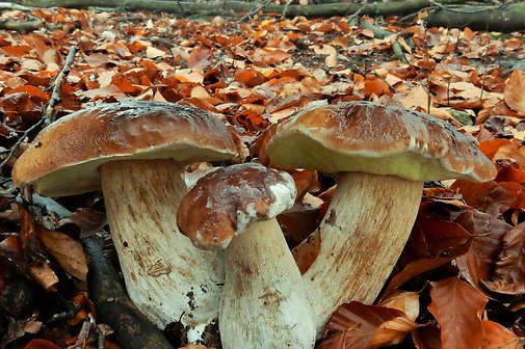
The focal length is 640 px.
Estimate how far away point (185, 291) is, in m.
0.49
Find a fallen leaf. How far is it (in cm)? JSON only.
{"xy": [457, 319], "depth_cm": 46.1}
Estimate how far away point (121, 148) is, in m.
0.42
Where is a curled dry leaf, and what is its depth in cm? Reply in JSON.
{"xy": [353, 340], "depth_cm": 45.1}
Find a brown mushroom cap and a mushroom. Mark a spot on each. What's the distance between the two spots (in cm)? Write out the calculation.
Brown mushroom cap: pixel (376, 142), depth ≈ 40.4 cm
Mushroom: pixel (139, 194), depth ≈ 48.9 cm
Gap in the image plane ≈ 16.9 cm
Depth gap = 48.9 − 40.4 = 8.5 cm
Total distance = √(gap in the image plane² + depth gap²) = √(16.9² + 8.5²) = 18.9 cm
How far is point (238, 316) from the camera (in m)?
0.45
